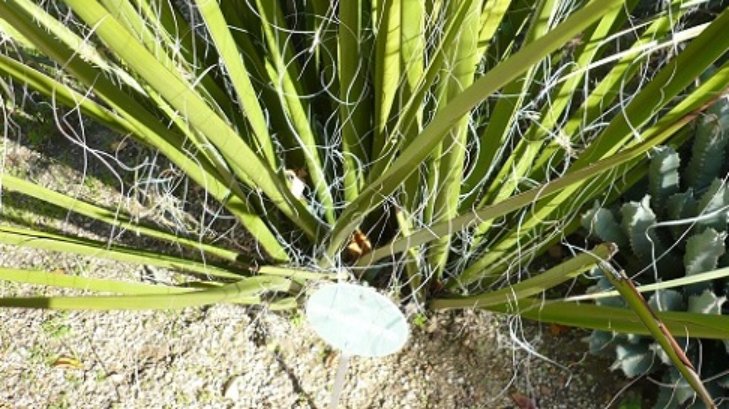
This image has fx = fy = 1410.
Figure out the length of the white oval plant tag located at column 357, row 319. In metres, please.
0.12
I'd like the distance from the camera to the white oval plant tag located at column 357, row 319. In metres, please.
1.57
